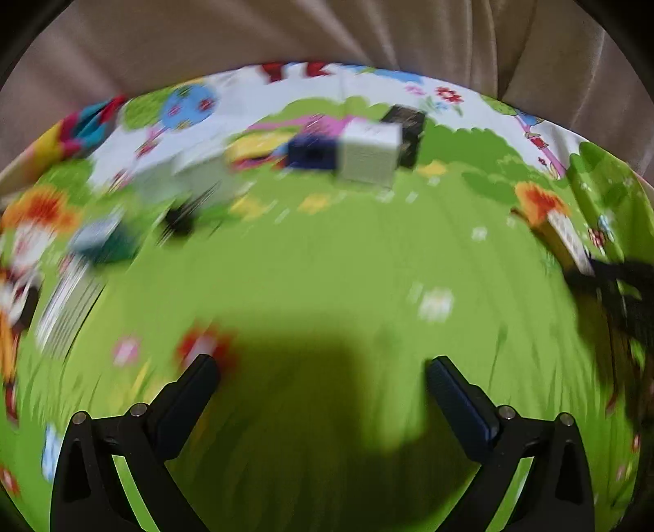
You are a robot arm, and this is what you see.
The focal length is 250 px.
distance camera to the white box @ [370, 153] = 15.4 centimetres
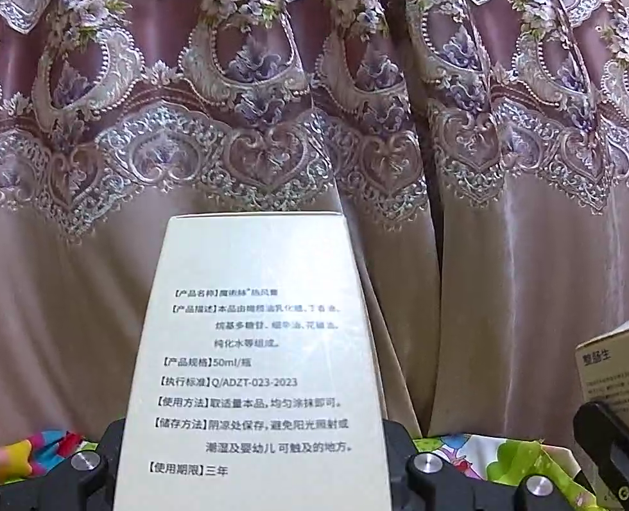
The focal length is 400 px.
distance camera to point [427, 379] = 66.4 centimetres
